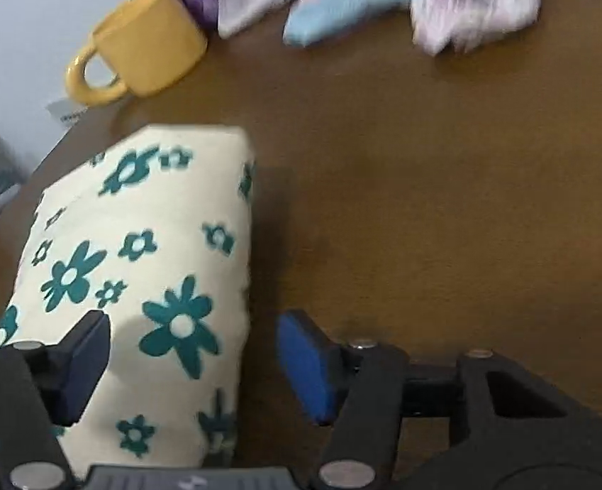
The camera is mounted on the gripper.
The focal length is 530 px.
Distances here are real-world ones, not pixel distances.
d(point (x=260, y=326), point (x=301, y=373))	123 mm
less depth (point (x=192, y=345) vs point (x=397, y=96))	point (x=192, y=345)
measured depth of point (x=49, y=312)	169 mm
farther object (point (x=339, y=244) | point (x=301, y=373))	point (x=339, y=244)
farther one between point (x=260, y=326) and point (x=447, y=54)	point (x=447, y=54)
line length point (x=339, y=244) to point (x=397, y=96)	108 mm
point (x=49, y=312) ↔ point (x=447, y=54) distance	262 mm
